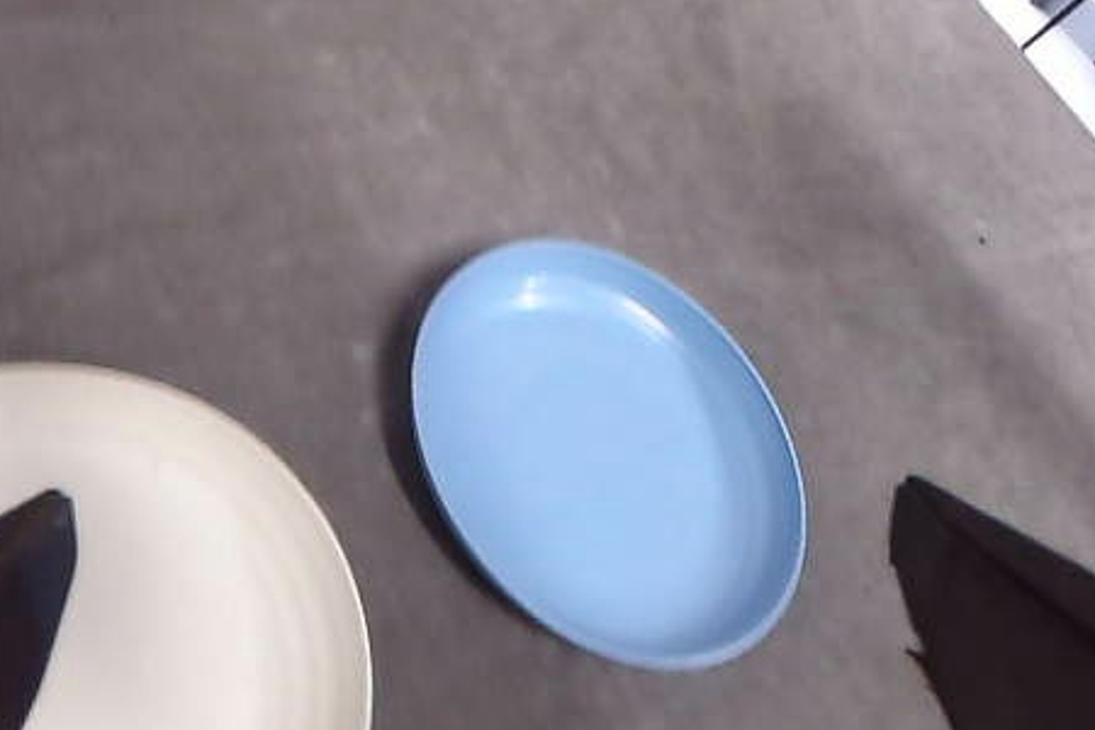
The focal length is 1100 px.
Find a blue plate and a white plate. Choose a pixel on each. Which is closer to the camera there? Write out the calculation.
Blue plate: pixel (607, 453), depth: about 49.8 cm
White plate: pixel (208, 687), depth: about 36.7 cm
Compare the depths: 36.7 < 49.8
Closer to the camera: white plate
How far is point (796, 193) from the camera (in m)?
0.702
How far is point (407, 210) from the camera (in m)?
0.531
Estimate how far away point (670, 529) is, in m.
0.491
